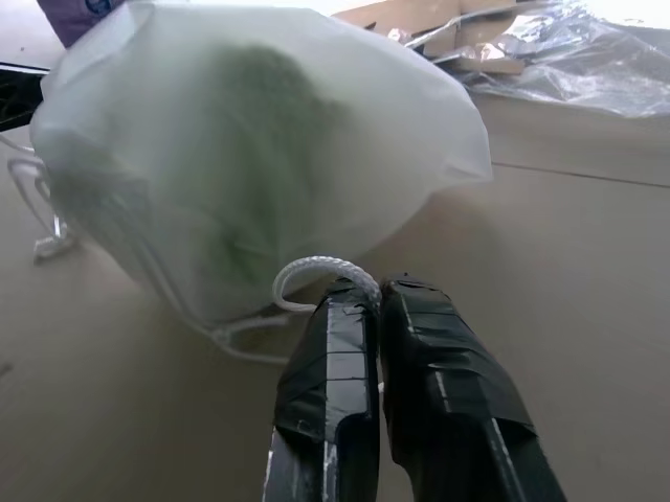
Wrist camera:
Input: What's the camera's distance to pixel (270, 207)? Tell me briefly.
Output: Along the camera's viewing axis, pixel (270, 207) is 6.1 inches out.
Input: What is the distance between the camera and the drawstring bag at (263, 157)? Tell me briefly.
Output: In camera coordinates, the drawstring bag at (263, 157) has a depth of 5.9 inches.
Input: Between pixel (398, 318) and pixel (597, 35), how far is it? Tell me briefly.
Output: A straight line from pixel (597, 35) to pixel (398, 318) would be 12.2 inches long.
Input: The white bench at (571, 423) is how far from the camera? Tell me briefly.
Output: The camera can't see the white bench from here.
